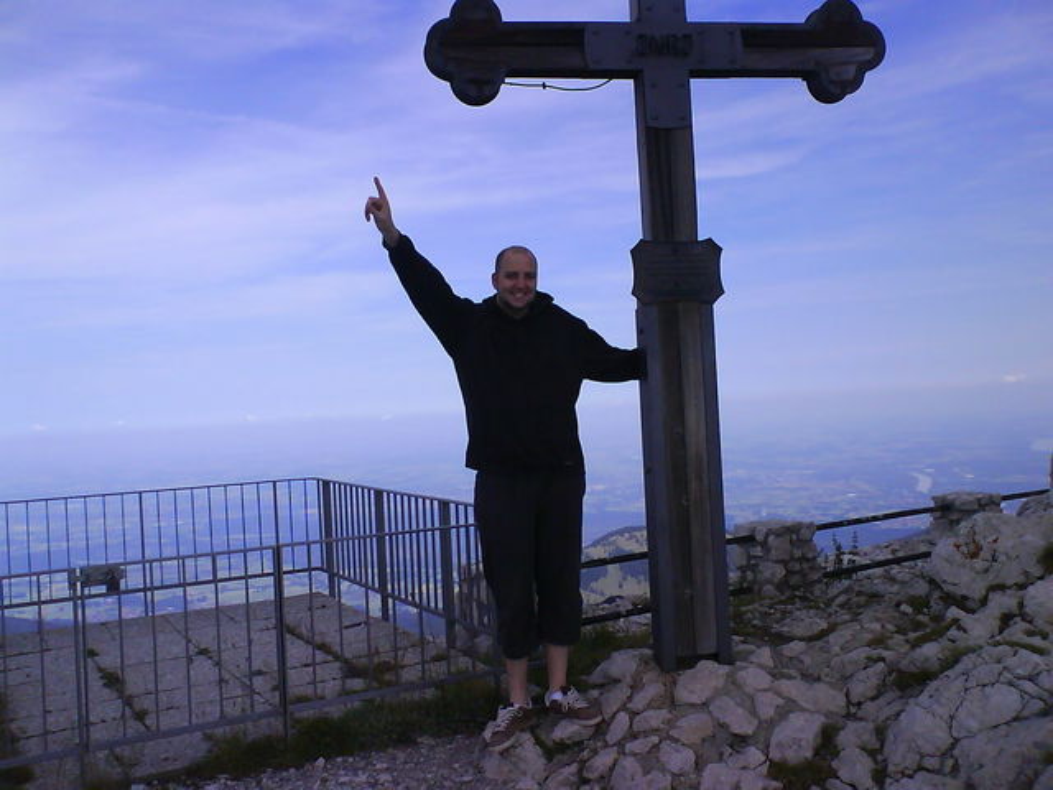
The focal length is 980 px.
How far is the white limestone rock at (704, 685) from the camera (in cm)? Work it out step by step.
Edge pixels: (675, 683), (725, 683)
Actual size ≈ 28.5 cm
Size in the image = 725 − 675 = 50 px
Distance = focal length × actual size ÷ size in the image = 980 × 28.5 ÷ 50 = 558.6 cm
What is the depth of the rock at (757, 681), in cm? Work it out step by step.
Edge pixels: (736, 679), (772, 679)
Actual size ≈ 20.4 cm
Size in the image = 772 − 736 = 36 px
Distance = focal length × actual size ÷ size in the image = 980 × 20.4 ÷ 36 = 555.3 cm
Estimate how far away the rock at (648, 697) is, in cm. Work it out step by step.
Edge pixels: (627, 708), (665, 687)
Actual size ≈ 24.5 cm
Size in the image = √((665 − 627)² + (708 − 687)²) = 43 px
Distance = focal length × actual size ÷ size in the image = 980 × 24.5 ÷ 43 = 558.4 cm
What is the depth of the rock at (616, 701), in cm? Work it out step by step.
Edge pixels: (600, 709), (629, 686)
Actual size ≈ 20.9 cm
Size in the image = √((629 − 600)² + (709 − 686)²) = 37 px
Distance = focal length × actual size ÷ size in the image = 980 × 20.9 ÷ 37 = 553.6 cm
